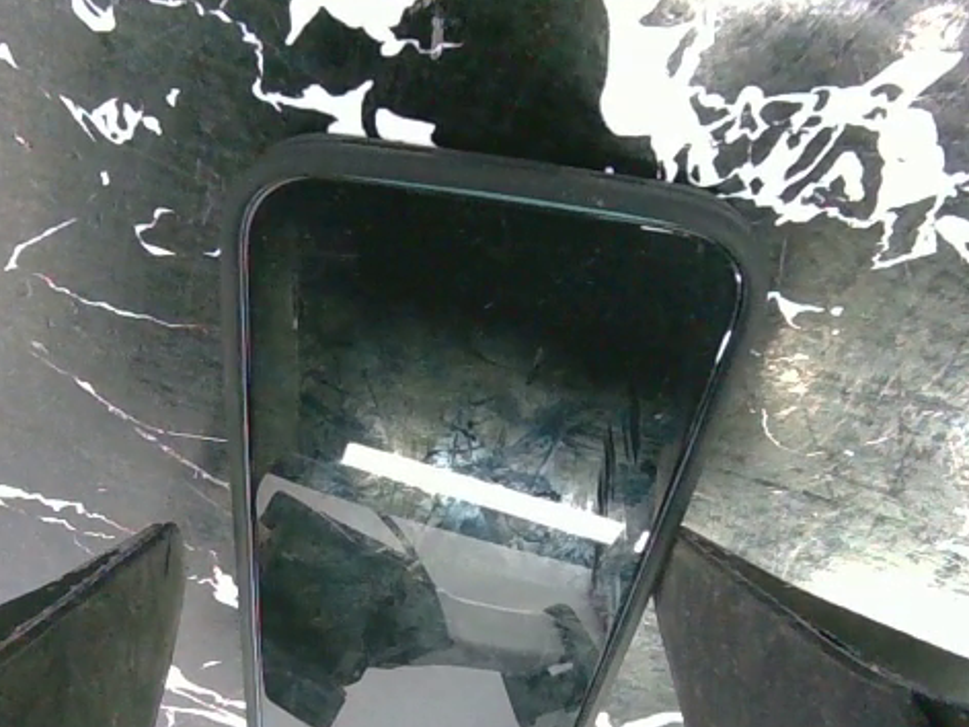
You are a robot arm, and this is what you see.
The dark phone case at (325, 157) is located 2.8 in from the end effector's fingertips.
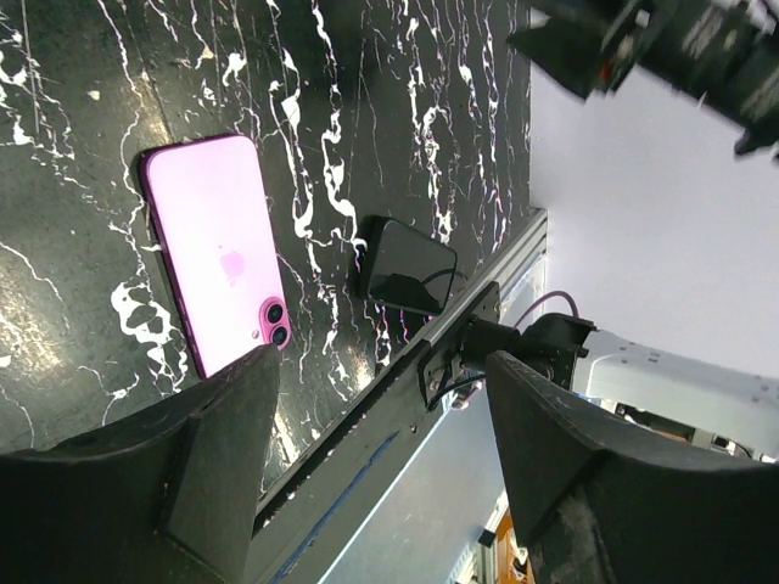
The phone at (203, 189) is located 6.7 in from the end effector's fingertips.
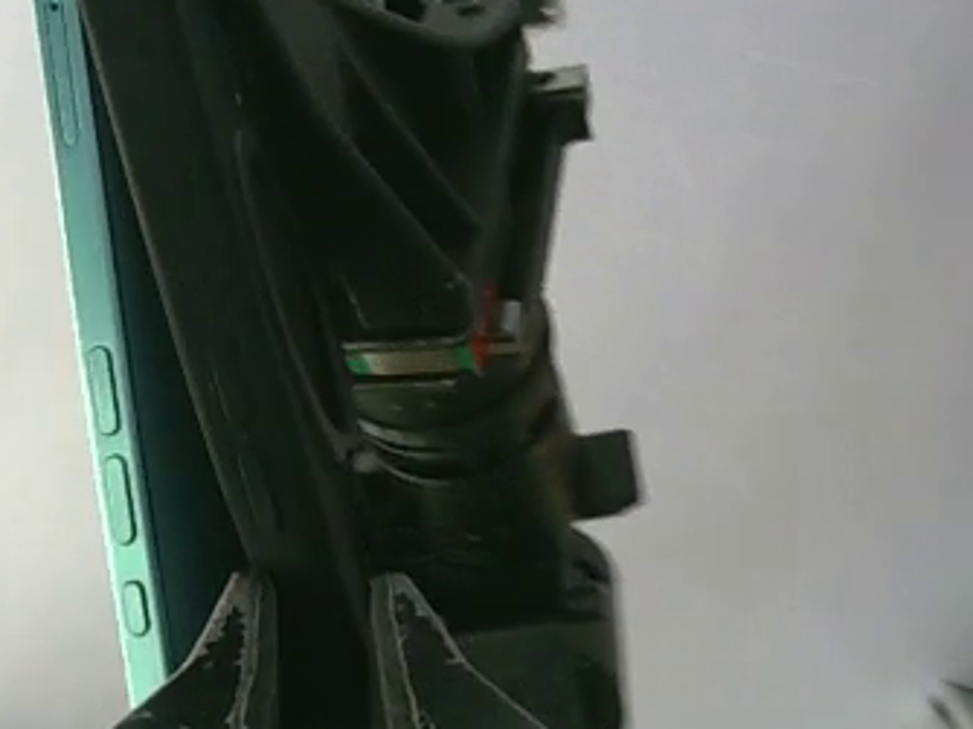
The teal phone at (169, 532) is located 1.1 in from the end effector's fingertips.
